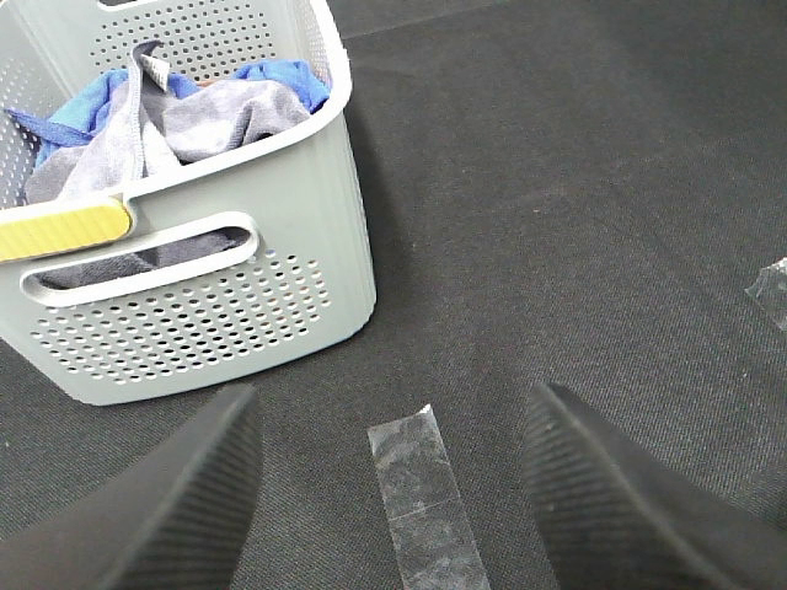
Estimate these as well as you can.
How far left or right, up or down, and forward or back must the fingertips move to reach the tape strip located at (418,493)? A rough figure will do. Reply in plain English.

2 centimetres to the right, 18 centimetres down and 19 centimetres forward to reach the tape strip located at (418,493).

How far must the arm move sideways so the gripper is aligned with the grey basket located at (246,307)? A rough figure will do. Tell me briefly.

9 centimetres to the left, roughly.

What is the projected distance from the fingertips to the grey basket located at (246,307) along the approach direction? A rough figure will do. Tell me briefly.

Close to 24 centimetres.

